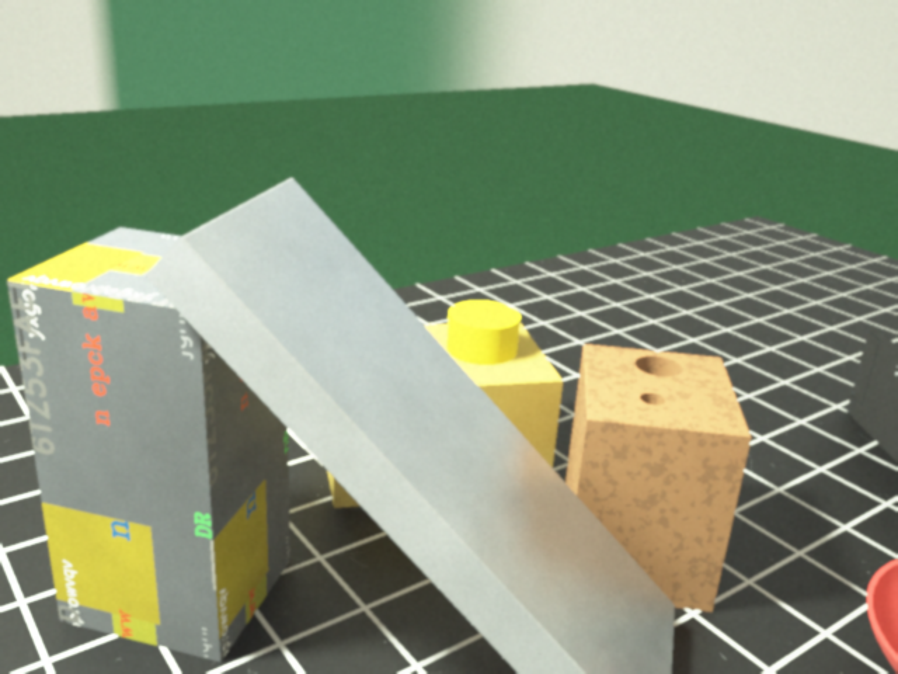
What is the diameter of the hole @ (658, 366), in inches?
0.7 inches
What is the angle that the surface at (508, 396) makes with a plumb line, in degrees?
0 deg
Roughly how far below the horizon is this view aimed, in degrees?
24 deg
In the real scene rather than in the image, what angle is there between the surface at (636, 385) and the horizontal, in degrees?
0 deg
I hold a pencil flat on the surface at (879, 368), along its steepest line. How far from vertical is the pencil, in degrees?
0 deg
